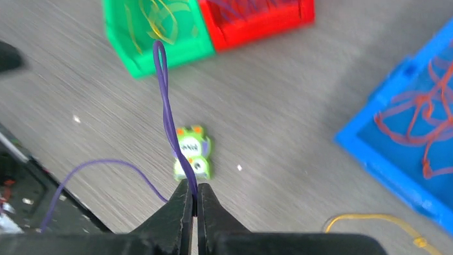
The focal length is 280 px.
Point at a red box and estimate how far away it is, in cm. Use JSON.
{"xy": [272, 15], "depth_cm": 31.6}
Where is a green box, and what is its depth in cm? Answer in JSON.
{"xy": [141, 37], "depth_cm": 39.6}
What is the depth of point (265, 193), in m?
0.35
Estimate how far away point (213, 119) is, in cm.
38.0
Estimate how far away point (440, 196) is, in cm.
29.3
